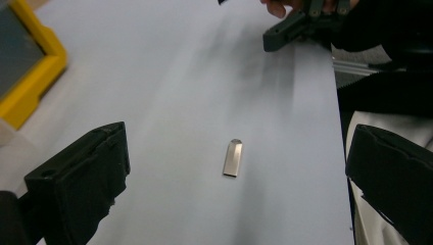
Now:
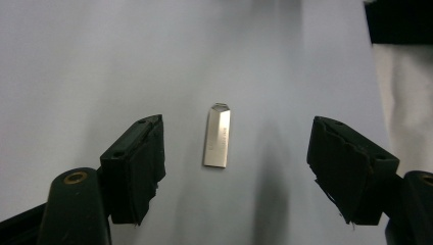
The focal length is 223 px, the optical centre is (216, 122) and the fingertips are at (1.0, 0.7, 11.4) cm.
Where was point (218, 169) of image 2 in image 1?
[232, 177]
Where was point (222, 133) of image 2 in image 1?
[236, 156]
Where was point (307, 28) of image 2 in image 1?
[296, 95]
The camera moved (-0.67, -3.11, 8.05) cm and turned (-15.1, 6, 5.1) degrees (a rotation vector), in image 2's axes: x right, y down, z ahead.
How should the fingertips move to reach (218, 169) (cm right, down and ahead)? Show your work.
In image 1: (232, 177)
Lens distortion: small
Corrected for the turn = (232, 177) rotated by (15.1, -6, -5.1) degrees = (210, 117)
Shift in y = 117 - 169 = -52 px
Pixels from centre = 117 - 122 = -5 px
Depth = (focal length * move down - pixels from centre * move ahead) / shift = (223 * (-3.11) - (-5) * 8.05) / (-52) = (-693.53 - (-40.25)) / (-52) = -653.28 / (-52) = 12.6 cm
Right of the camera = (x - centre x) * depth / focal length = (218 - 216) * 12.6 / 223 = 0.1 cm
Down from the camera = (y - centre y) * depth / focal length = (169 - 122) * 12.6 / 223 = 2.7 cm
From the fingertips = (right, down, depth) - fingertips = (0.1, 2.7, 12.6) - (1.0, 0.7, 11.4) = (-0.9, 2.0, 1.2) cm
Between the fingers? no
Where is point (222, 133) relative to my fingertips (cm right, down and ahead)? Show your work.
In image 1: (236, 156)
Lens distortion: small
Corrected for the turn = (236, 156) rotated by (15.1, -6, -5.1) degrees = (213, 96)
Shift in y = 96 - 133 = -37 px
Pixels from centre = 96 - 122 = -26 px
Depth = (focal length * move down - pixels from centre * move ahead) / shift = (223 * (-3.11) - (-26) * 8.05) / (-37) = (-693.53 - (-209.3)) / (-37) = -484.23 / (-37) = 13.1 cm
Right of the camera = (x - centre x) * depth / focal length = (222 - 216) * 13.1 / 223 = 0.4 cm
Down from the camera = (y - centre y) * depth / focal length = (133 - 122) * 13.1 / 223 = 0.6 cm
From the fingertips = (right, down, depth) - fingertips = (0.4, 0.6, 13.1) - (1.0, 0.7, 11.4) = (-0.6, -0.1, 1.7) cm
Between the fingers? no
